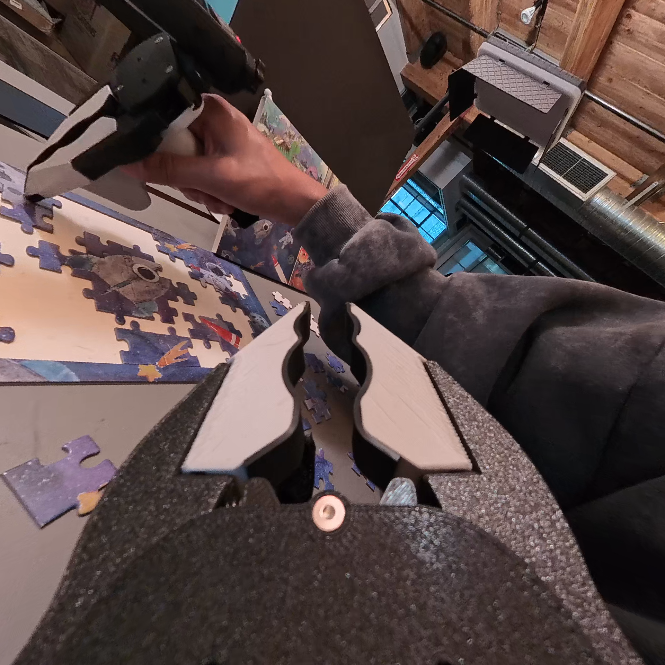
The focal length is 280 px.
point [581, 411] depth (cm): 23.2
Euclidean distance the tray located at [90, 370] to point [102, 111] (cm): 18.2
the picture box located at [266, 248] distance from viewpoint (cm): 44.0
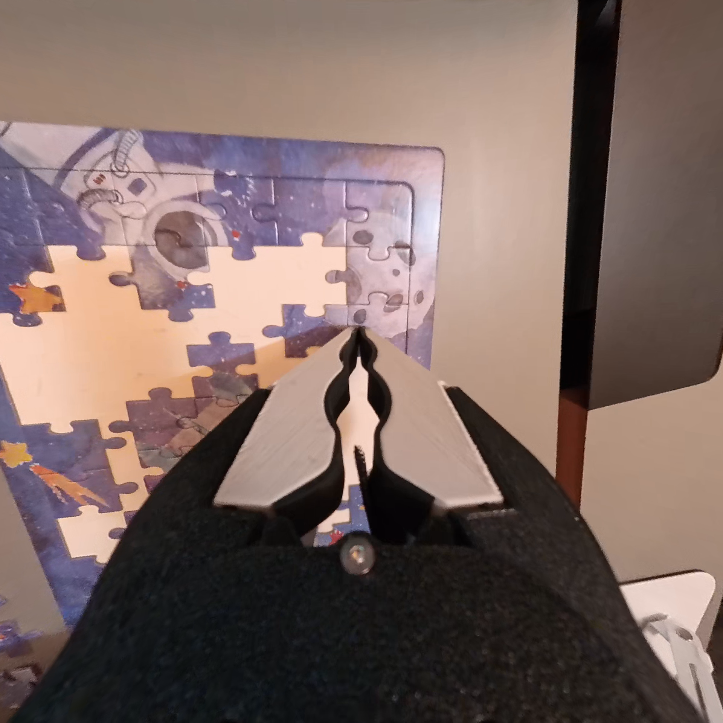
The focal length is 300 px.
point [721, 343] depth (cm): 19.5
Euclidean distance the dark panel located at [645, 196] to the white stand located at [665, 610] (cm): 34.4
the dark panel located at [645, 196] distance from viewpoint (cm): 15.9
